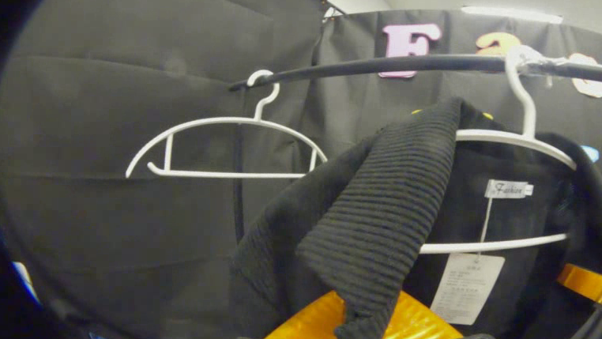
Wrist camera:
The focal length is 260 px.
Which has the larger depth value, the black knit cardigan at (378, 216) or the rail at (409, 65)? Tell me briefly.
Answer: I think the rail.
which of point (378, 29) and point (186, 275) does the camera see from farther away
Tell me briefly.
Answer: Point (378, 29), it's more distant.
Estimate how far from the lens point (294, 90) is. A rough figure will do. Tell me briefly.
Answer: About 115 centimeters.
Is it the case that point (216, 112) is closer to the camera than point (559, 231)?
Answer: No.
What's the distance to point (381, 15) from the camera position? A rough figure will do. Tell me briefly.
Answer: Approximately 103 centimeters.
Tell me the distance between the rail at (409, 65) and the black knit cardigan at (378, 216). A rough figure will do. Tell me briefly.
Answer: I'd say 21 centimeters.
